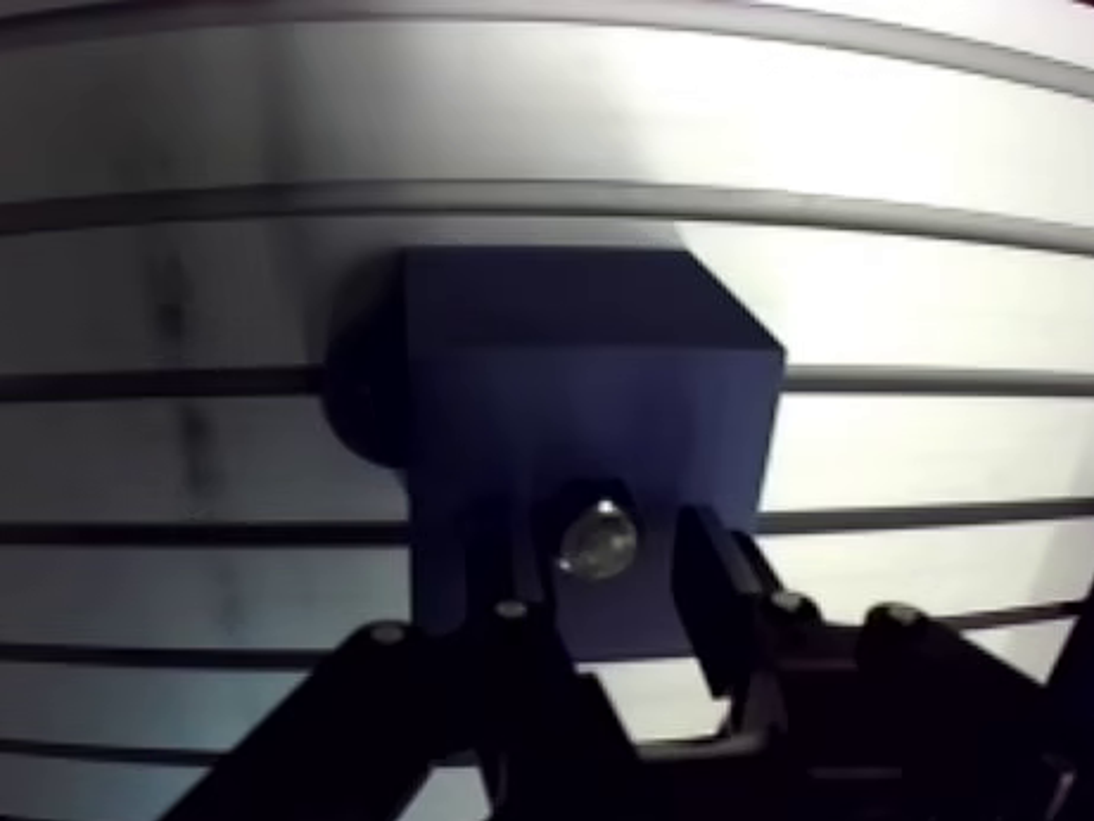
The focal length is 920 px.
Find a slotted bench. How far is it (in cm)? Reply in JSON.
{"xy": [115, 475], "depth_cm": 25.6}
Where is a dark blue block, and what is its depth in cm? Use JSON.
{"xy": [589, 357], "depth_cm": 17.0}
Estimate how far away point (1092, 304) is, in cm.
24.0
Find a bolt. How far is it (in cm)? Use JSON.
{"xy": [596, 535], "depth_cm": 17.8}
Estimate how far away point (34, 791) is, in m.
0.324
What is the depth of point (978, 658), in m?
0.118
